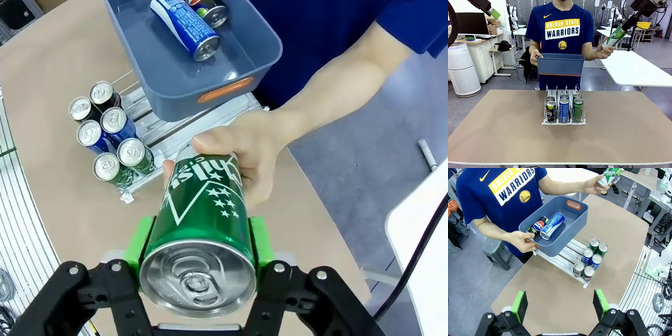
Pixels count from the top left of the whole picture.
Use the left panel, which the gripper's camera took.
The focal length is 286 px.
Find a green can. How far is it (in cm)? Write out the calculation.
Position in the image: (204, 209)
Edges: (153, 224), (250, 243)
Size in the image = sqrt((250 - 153)^2 + (243 - 224)^2) = 99 px
Actual size: about 4.2 cm
Distance from the camera = focal length * actual size / size in the image = 286 * 4.2 / 99 = 12.1 cm
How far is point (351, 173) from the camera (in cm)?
148.0
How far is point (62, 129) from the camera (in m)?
0.678
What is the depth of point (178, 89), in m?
0.426
